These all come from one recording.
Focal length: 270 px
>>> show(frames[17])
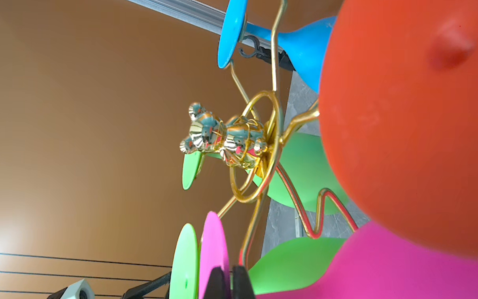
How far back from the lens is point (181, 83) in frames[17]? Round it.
70cm
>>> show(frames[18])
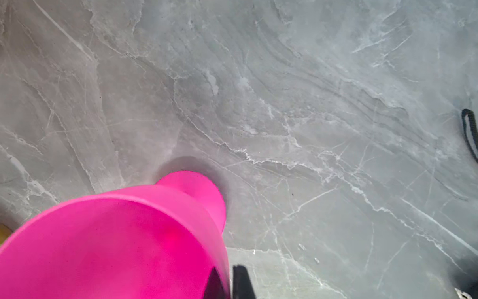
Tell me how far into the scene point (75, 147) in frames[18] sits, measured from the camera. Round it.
26cm
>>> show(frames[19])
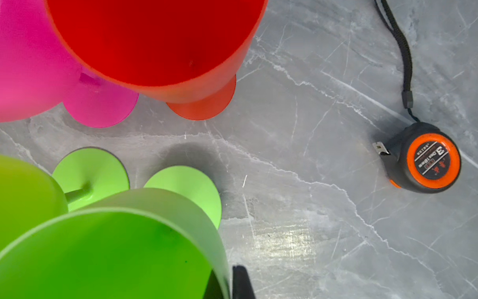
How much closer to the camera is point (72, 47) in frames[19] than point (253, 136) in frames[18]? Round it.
17cm
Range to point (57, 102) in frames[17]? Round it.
60cm
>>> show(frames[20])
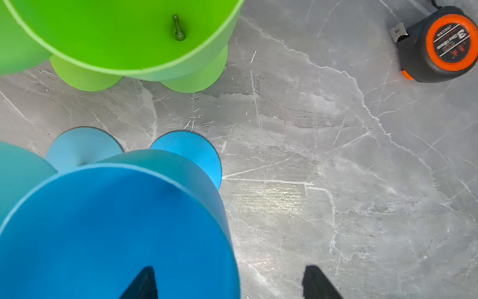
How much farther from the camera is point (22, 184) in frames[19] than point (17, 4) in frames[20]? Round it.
5cm
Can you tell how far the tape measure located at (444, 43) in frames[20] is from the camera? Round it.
22cm
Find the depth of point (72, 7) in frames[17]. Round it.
60cm
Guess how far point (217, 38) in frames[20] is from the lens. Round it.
8cm
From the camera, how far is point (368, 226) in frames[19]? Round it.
27cm
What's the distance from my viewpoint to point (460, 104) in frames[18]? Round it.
27cm
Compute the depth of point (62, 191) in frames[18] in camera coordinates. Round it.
25cm
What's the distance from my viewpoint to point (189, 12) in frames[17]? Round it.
68cm
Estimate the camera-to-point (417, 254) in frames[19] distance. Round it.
28cm
